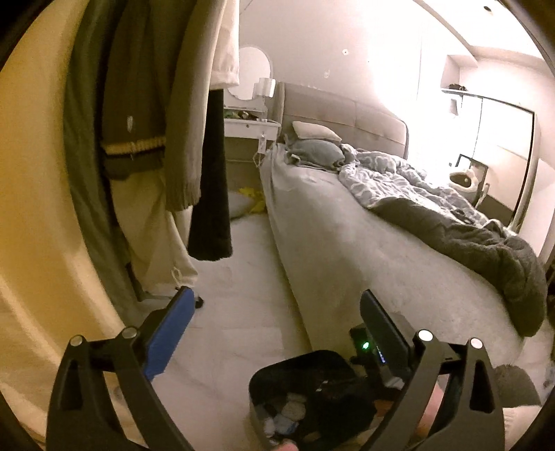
Straight-line distance, the surface at (x=380, y=133) to the surface at (x=392, y=366): 227 centimetres.
From the lens, the surface at (x=257, y=139) is about 163 centimetres away.
From the lens, the surface at (x=395, y=238) is about 57 centimetres away.
